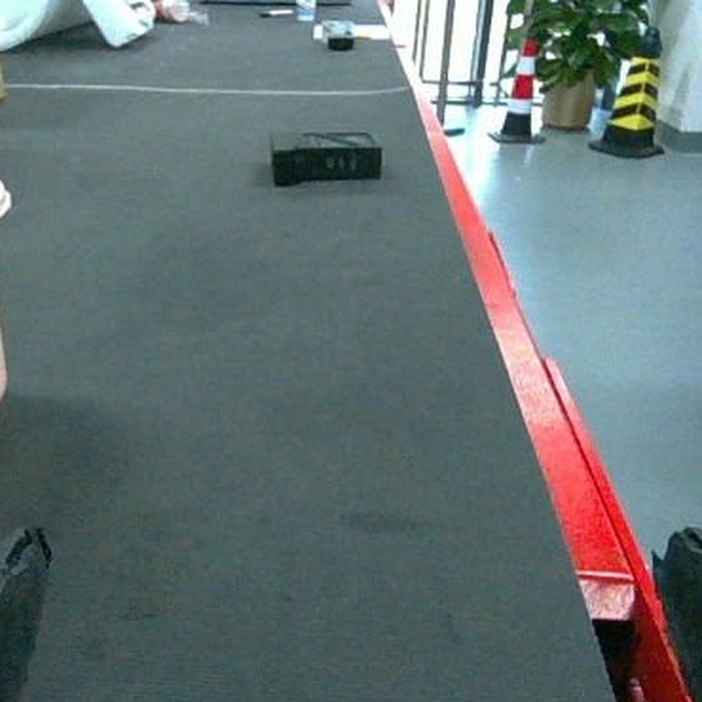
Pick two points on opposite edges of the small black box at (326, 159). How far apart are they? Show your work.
True size ≈ 13.5 cm
Endpoints: (272, 159), (380, 159)
Apparent size = 380 - 272 = 108 px
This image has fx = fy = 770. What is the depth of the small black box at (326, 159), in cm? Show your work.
Distance = focal length × true size / apparent size = 770 × 13.5 / 108 = 96.2 cm
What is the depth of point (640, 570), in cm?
38.8
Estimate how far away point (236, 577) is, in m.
0.379
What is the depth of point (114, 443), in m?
0.477
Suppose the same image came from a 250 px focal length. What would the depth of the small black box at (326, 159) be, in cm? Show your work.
Distance = focal length × true size / apparent size = 250 × 13.5 / 108 = 31.2 cm
